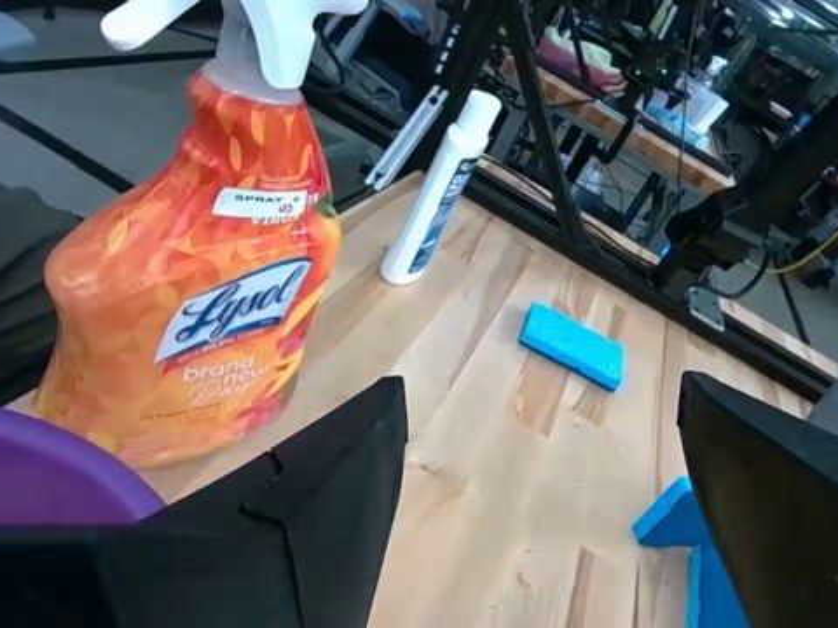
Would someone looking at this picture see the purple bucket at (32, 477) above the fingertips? No
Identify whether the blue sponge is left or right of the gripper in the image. Right
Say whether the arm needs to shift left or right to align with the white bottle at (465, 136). Left
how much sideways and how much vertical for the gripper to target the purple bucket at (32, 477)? 0.135 meters left, then 0.039 meters down
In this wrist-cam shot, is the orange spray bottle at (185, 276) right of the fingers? No
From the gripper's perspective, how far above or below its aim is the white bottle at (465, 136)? 0.026 meters up
